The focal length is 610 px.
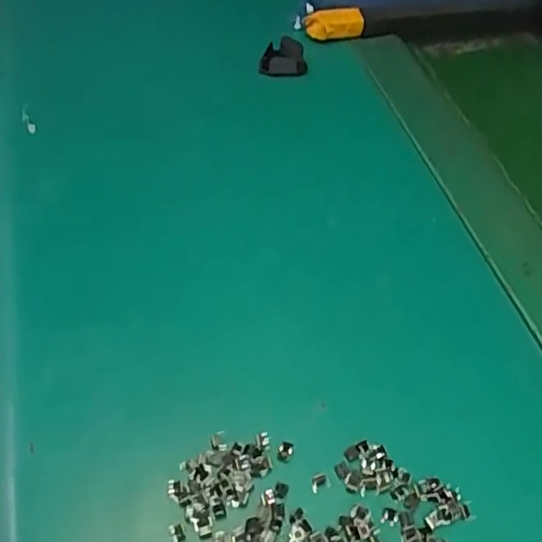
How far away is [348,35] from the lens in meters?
0.55

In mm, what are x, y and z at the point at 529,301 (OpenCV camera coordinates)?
(161, 19, 376)

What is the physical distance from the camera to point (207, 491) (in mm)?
289

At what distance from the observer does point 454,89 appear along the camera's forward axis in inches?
20.50

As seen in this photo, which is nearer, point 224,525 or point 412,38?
point 224,525

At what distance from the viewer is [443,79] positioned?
52.8 centimetres

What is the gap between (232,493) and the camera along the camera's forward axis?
0.29m

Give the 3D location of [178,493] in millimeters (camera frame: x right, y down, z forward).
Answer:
(-44, 105, 288)

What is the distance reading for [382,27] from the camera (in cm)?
55.4

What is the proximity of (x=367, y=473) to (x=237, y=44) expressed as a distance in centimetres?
72.2

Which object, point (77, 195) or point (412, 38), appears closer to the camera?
point (412, 38)

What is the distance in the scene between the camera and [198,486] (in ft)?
0.95

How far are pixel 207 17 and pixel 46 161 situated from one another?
31.7 cm

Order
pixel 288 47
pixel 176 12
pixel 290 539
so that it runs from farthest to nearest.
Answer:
1. pixel 176 12
2. pixel 288 47
3. pixel 290 539

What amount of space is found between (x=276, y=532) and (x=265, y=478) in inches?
1.03

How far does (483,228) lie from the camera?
41.2cm

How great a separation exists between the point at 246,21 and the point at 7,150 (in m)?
0.39

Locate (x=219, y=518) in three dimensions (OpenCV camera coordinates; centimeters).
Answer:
(-2.4, 11.6, 28.6)

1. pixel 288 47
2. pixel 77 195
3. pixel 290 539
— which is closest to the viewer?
pixel 290 539

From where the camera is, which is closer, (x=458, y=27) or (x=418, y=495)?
(x=418, y=495)

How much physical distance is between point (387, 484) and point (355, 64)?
14.30 inches

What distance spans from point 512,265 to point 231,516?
0.24 metres

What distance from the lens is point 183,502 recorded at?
0.29m
